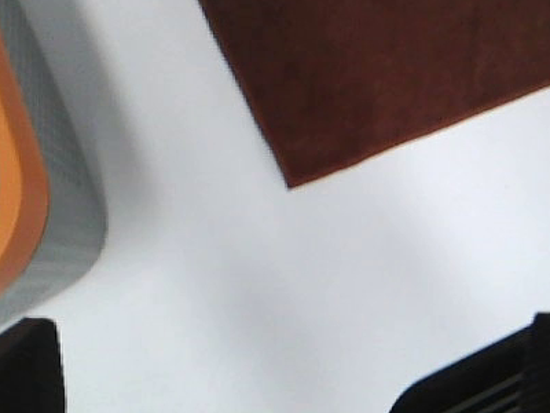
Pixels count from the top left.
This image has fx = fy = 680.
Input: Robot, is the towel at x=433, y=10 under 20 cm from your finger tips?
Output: Nope.
